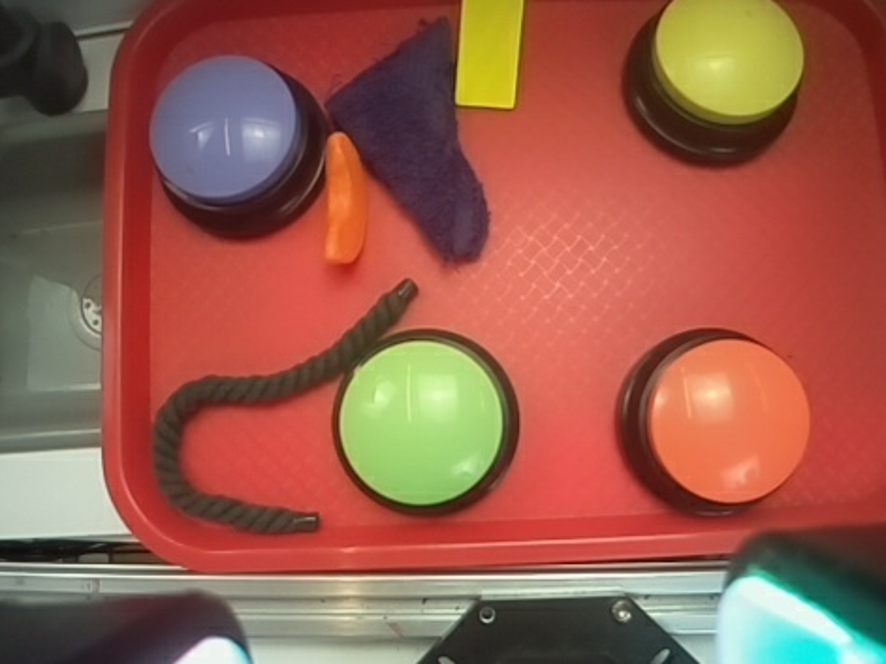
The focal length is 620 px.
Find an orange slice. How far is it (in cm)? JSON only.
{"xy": [347, 204], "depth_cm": 28.5}
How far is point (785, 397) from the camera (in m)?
0.265
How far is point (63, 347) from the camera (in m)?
0.300
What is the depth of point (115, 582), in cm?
29.0
